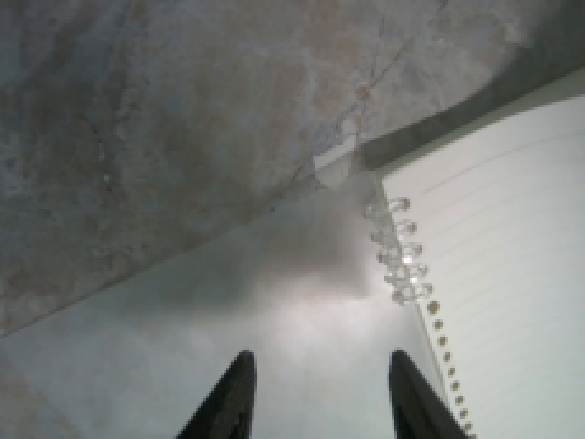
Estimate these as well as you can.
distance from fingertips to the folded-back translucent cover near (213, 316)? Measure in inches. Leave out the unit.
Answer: 2.1
